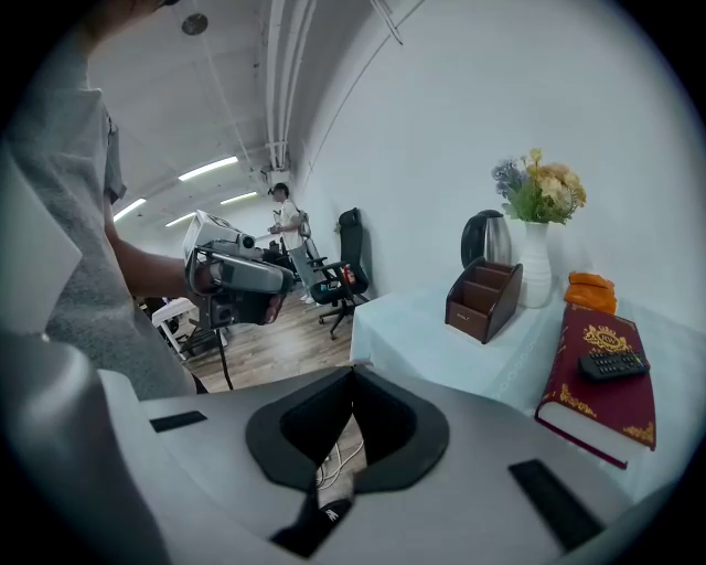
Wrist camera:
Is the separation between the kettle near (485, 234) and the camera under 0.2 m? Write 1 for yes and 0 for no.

0

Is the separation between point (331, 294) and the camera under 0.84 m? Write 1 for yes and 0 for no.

0

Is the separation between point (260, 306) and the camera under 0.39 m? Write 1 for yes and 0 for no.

1

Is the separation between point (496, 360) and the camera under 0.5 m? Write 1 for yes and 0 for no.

1

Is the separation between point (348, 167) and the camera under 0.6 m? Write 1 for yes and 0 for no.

0

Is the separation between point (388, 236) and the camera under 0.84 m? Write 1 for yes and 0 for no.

0

